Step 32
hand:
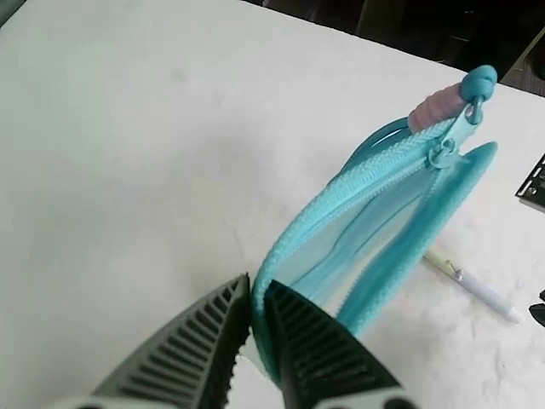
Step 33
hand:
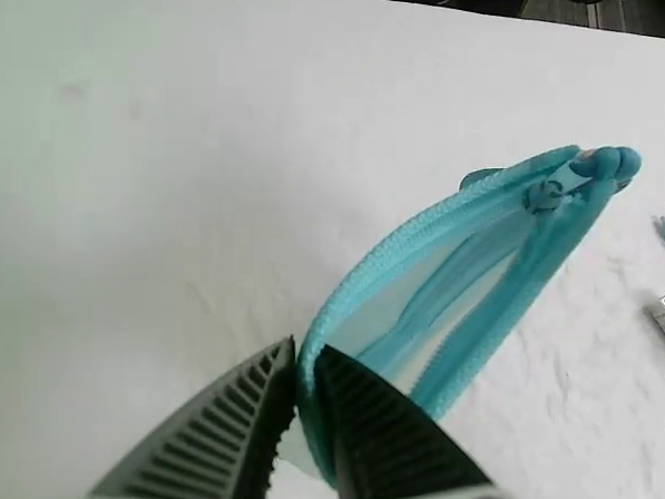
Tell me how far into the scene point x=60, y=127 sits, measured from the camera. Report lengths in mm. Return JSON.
{"result_mm": 391}
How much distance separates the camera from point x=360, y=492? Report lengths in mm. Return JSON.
{"result_mm": 89}
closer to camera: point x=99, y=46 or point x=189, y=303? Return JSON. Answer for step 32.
{"result": "point x=189, y=303"}
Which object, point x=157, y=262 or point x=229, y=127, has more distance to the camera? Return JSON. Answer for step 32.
{"result": "point x=229, y=127"}
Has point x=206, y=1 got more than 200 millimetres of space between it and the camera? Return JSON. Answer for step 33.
{"result": true}
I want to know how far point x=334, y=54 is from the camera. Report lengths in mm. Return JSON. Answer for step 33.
{"result_mm": 425}
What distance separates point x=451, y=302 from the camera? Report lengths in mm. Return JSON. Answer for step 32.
{"result_mm": 339}
